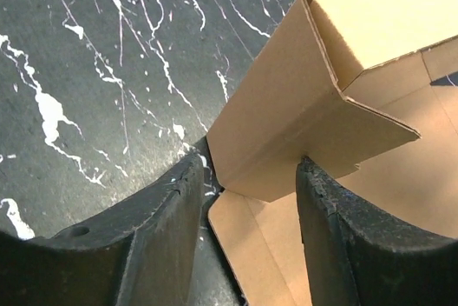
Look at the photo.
Is the gripper currently to the right of the paper box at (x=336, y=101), so that it must move left?
=> nope
